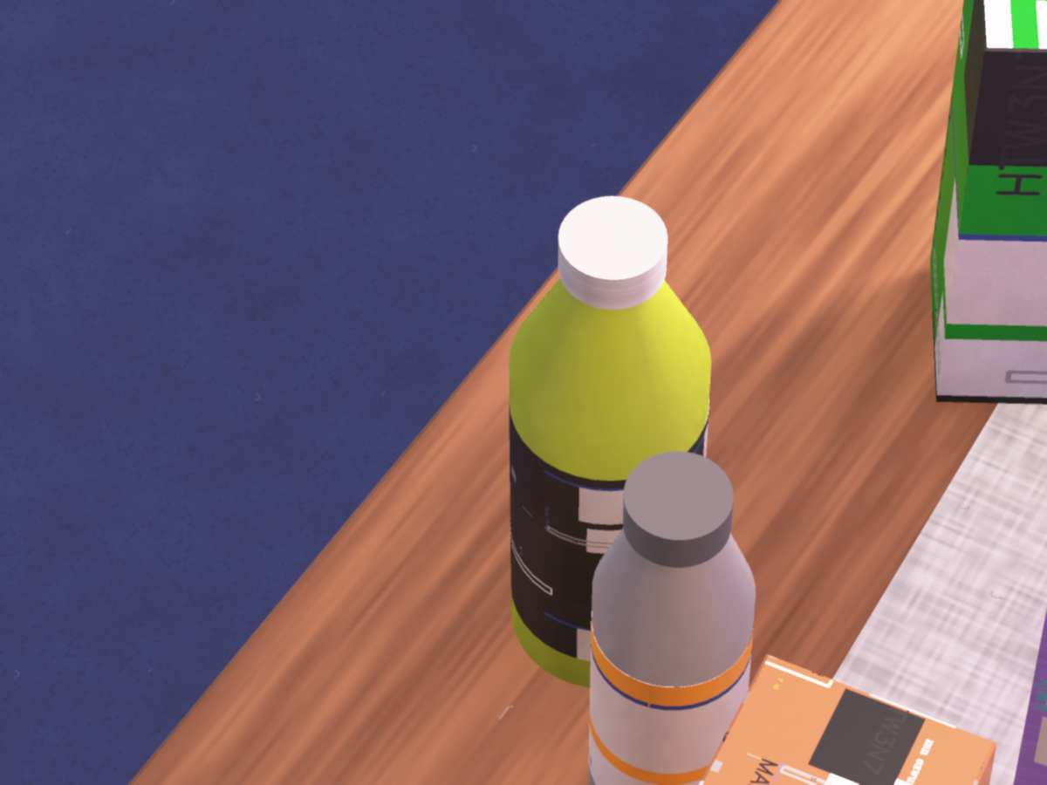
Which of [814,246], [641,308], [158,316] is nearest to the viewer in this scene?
[641,308]

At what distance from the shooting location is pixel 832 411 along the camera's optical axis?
1221 millimetres

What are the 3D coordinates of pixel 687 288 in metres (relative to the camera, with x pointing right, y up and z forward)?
(0.055, 0.035, 1.253)

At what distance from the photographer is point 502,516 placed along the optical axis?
1.195 meters

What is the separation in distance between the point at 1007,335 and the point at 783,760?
405 mm

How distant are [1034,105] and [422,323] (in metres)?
1.037

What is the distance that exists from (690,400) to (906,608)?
14.8 cm

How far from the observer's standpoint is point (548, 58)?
7.362ft

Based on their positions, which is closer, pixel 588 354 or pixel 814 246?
pixel 588 354

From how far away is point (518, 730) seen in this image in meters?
1.146

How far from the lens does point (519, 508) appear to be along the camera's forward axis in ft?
3.634

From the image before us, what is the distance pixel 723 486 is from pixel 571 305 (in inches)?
2.69

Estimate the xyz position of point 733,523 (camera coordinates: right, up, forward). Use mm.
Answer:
(67, -42, 1193)

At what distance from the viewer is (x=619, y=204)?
1036 mm

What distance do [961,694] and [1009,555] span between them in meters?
0.056

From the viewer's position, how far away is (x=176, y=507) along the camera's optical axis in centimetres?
204.1

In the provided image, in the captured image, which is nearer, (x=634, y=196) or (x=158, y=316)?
(x=634, y=196)

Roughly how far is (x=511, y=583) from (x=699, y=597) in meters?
0.137

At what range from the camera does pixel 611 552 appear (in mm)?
1042

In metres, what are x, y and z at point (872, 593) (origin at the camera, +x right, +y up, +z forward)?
(0.110, -0.063, 1.176)

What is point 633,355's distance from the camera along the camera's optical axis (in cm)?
104.2

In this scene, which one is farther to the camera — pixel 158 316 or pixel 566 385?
pixel 158 316

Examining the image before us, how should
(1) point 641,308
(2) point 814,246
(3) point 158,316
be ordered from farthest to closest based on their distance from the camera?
(3) point 158,316 → (2) point 814,246 → (1) point 641,308
